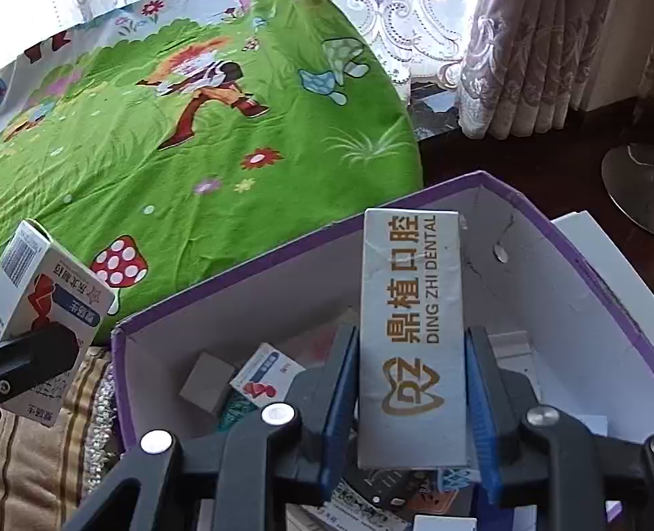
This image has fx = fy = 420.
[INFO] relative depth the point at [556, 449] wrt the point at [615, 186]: -0.921 meters.
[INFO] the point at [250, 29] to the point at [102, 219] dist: 0.358 meters.
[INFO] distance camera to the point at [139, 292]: 0.284 meters.
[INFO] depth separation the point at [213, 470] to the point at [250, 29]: 0.449 meters.
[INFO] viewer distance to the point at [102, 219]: 0.337 meters.
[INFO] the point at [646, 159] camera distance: 1.025 meters.
